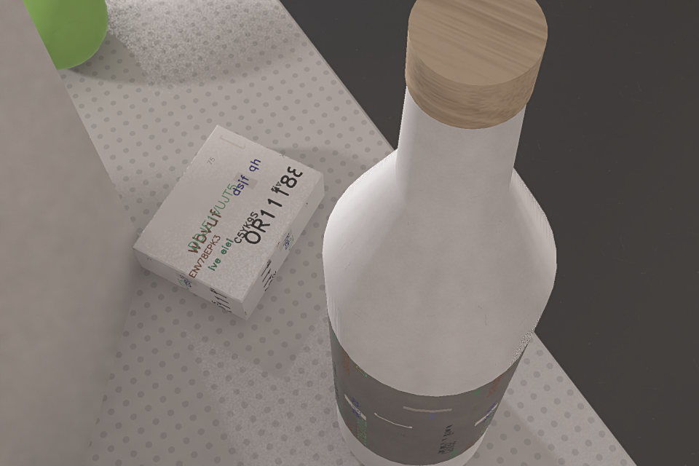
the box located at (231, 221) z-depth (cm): 49.1
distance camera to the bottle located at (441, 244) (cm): 25.9
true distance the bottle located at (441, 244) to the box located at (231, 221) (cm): 24.9
